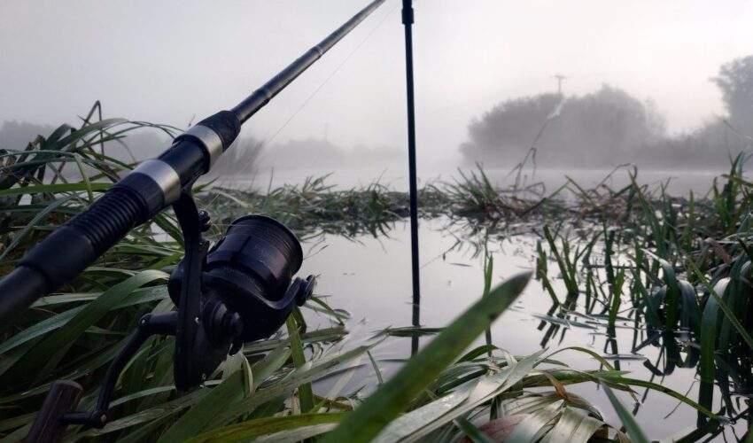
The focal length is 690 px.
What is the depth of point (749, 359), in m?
0.439
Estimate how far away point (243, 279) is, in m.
0.341
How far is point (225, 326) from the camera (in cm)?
32.4
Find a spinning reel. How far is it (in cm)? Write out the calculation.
Pixel: (205, 308)
Edge pixels: (29, 439), (292, 234)
Span in the image = sqrt((292 - 29)**2 + (439 - 234)**2) = 333 px
Real span ~ 16.0 cm
Depth = focal length * real span / span in the image = 690 * 16.0 / 333 = 33.2 cm
